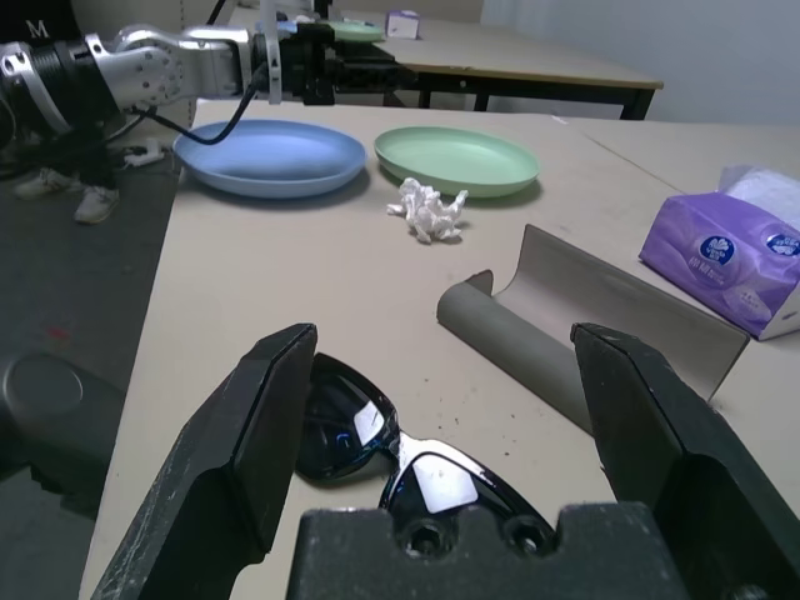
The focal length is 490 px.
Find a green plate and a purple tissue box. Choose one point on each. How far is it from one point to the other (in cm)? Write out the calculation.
Green plate: at (454, 161), depth ≈ 57.0 cm
Purple tissue box: at (726, 250), depth ≈ 35.8 cm
Gap in the image plane ≈ 21.3 cm
Depth gap = 57.0 − 35.8 = 21.2 cm
Total distance = √(gap in the image plane² + depth gap²) = √(21.3² + 21.2²) = 30.1 cm
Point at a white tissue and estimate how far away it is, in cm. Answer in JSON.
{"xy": [431, 219], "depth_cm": 41.7}
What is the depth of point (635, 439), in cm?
9.0
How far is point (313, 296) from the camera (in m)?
0.325
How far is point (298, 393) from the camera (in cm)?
10.8
